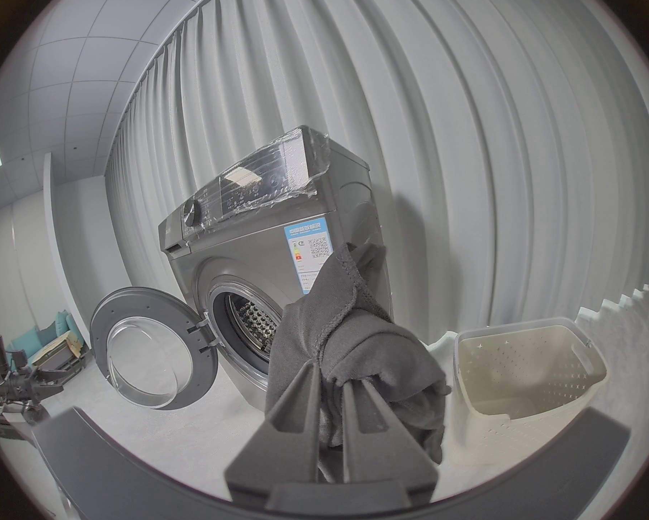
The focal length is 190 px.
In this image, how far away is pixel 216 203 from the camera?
0.312m

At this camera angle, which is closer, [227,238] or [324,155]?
[324,155]

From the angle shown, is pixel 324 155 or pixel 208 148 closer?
pixel 324 155

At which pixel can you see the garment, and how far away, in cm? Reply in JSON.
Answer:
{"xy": [348, 340], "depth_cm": 7.7}

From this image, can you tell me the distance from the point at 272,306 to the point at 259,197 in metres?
0.211

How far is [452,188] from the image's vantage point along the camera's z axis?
61.9 cm

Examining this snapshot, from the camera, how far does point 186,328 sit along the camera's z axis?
47.2 centimetres

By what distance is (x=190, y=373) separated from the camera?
47.9cm

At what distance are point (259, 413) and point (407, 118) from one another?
4.356 ft

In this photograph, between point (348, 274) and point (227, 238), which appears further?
point (227, 238)

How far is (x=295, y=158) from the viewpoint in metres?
0.225

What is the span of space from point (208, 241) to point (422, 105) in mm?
869

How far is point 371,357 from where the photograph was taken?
0.071 meters

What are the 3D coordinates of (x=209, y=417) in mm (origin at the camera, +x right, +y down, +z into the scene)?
(-559, 754, 642)

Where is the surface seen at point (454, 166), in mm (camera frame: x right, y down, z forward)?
(495, -359, 580)

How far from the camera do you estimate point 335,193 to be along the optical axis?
25.5cm

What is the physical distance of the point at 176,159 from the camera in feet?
3.439

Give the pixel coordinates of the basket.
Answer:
[528,372]

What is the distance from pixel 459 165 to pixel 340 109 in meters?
0.499
